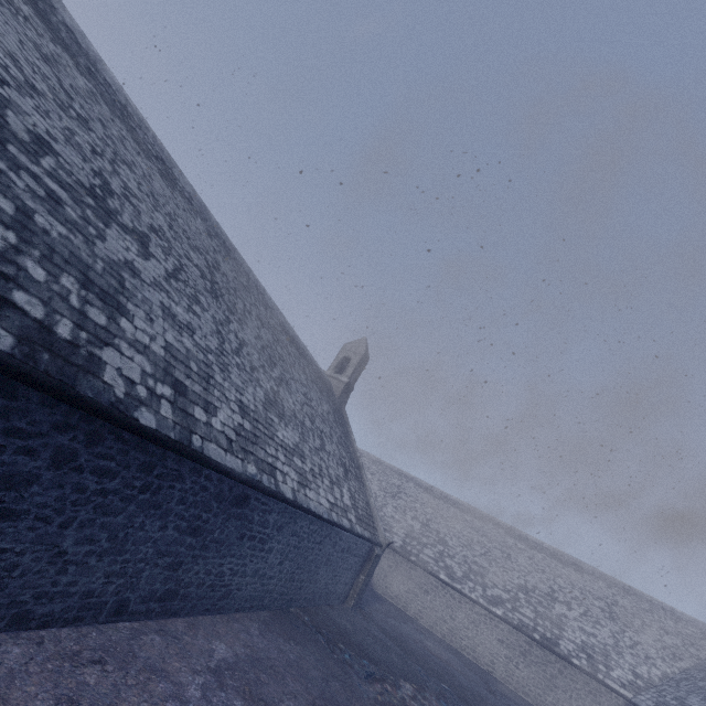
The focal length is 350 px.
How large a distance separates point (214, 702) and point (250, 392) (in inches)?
228

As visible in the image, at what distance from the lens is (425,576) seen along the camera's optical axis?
23.7 m

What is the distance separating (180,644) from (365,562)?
38.6ft

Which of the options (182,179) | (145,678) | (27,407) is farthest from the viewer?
(182,179)

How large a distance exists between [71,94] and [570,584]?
114ft

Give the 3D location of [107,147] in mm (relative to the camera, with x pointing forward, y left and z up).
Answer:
(7449, 5180, 4341)

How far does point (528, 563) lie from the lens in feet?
85.4

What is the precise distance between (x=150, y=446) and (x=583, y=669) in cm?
2616

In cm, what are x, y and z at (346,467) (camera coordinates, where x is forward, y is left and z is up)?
(1678, 29, -543)

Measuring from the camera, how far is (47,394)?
13.0 ft

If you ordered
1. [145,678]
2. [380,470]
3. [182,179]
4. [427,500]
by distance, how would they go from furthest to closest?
[380,470]
[427,500]
[182,179]
[145,678]

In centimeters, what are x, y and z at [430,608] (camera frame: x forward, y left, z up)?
(2269, -500, -1641)

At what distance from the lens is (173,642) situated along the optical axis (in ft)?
20.5

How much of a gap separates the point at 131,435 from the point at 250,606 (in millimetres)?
6841

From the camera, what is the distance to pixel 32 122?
214 inches

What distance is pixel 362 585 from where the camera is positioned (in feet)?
53.1

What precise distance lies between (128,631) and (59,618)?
1.26 m

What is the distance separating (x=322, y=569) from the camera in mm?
12594

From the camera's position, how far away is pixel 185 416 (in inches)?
241

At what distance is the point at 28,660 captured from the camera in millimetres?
4305

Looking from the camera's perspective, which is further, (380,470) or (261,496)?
(380,470)

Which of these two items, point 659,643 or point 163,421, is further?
point 659,643

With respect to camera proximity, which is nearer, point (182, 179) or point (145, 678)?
point (145, 678)
